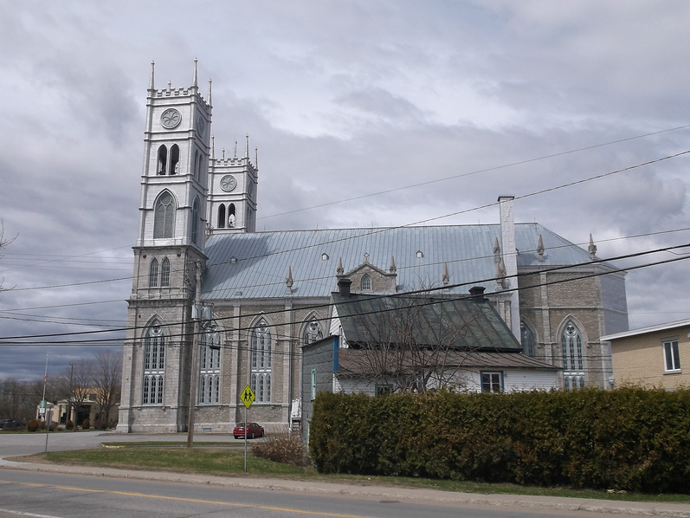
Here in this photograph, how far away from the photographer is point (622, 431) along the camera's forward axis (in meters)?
17.3

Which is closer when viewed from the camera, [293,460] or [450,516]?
[450,516]

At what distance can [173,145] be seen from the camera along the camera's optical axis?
195ft

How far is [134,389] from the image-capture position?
175ft

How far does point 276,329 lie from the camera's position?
56.4 meters

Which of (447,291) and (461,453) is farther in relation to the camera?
(447,291)

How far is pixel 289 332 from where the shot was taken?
56.0 metres

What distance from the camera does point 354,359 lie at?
2775 cm

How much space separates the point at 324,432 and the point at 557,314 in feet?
115

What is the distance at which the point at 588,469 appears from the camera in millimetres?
17676

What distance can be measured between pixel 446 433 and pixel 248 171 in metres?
61.4

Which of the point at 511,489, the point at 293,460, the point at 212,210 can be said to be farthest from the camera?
the point at 212,210

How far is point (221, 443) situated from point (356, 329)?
40.8 feet

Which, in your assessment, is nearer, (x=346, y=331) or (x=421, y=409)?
(x=421, y=409)

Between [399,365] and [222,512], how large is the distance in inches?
541

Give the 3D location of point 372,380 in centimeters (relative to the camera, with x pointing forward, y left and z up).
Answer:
(2675, -108, -474)

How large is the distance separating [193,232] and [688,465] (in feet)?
156

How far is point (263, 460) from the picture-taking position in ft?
85.6

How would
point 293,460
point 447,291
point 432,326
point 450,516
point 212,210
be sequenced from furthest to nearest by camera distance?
1. point 212,210
2. point 447,291
3. point 432,326
4. point 293,460
5. point 450,516

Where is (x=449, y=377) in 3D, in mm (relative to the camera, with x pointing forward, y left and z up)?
(26877, -4104, -4631)

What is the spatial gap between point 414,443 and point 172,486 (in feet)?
22.5

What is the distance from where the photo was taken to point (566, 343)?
2039 inches

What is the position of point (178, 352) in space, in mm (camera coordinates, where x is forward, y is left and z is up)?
(54116, 13114, -7413)
